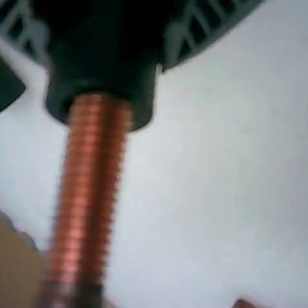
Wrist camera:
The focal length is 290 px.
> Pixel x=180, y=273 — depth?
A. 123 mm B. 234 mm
B
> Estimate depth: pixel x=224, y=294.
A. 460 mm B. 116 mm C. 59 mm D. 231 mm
D
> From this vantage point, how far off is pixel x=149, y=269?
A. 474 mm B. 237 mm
B
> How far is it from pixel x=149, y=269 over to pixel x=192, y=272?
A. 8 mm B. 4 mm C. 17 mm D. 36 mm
D
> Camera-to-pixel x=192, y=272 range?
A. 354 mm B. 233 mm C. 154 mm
B
